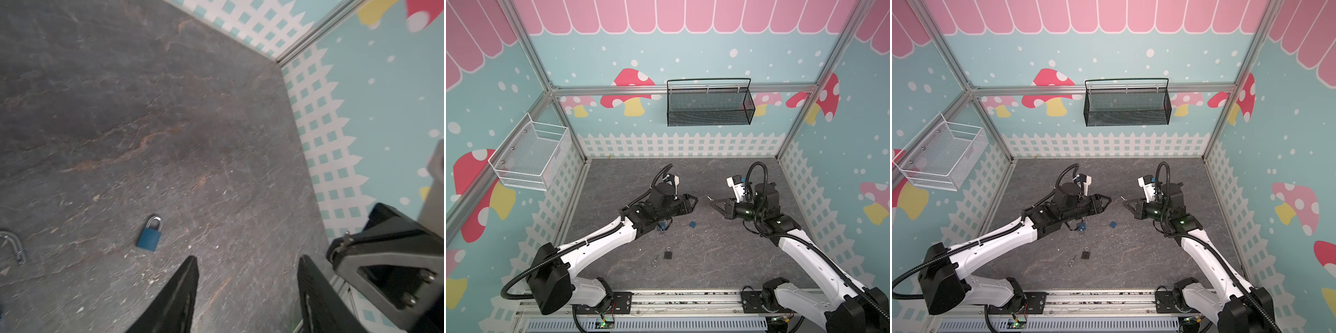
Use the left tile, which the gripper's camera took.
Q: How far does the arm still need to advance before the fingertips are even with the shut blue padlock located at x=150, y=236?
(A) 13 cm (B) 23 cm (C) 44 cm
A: A
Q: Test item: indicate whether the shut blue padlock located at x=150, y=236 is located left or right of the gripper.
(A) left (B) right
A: A
